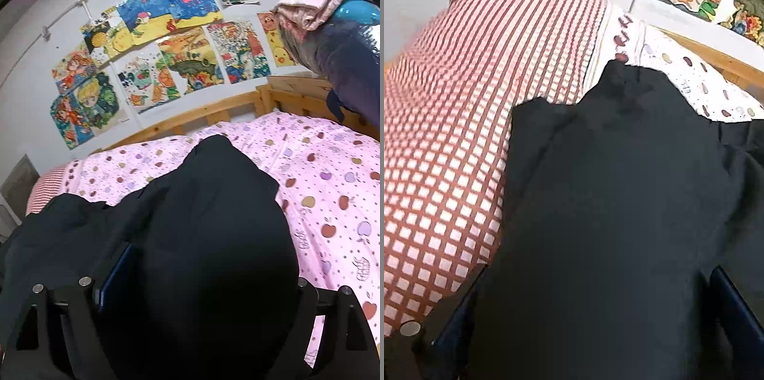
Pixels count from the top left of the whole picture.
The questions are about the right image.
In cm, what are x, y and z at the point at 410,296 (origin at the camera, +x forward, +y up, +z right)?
(12.3, -5.1, -8.1)

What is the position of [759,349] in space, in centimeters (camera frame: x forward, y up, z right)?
(6.0, -4.4, 4.9)

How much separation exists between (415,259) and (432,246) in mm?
12

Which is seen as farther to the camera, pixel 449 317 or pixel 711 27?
pixel 711 27

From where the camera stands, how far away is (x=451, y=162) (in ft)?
0.578

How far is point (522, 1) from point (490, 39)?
0.291 ft

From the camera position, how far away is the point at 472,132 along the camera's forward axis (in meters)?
0.195

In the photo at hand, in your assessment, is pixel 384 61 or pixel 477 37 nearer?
pixel 477 37

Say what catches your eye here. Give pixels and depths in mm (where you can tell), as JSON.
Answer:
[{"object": "red-checked pillow", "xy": [415, 165], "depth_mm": 170}, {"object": "large black padded garment", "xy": [632, 189]}]

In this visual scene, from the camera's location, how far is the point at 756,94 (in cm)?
93.5

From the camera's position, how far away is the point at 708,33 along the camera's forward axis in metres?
0.854

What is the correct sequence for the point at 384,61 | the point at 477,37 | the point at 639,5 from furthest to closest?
the point at 384,61 → the point at 639,5 → the point at 477,37

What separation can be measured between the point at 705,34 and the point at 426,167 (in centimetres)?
102.2

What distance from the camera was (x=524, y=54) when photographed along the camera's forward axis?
25.5cm

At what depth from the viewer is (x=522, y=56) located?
25.4cm

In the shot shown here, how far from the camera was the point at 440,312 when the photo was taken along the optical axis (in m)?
0.082

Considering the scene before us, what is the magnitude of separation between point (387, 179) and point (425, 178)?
0.094ft

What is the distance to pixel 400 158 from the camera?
172 mm
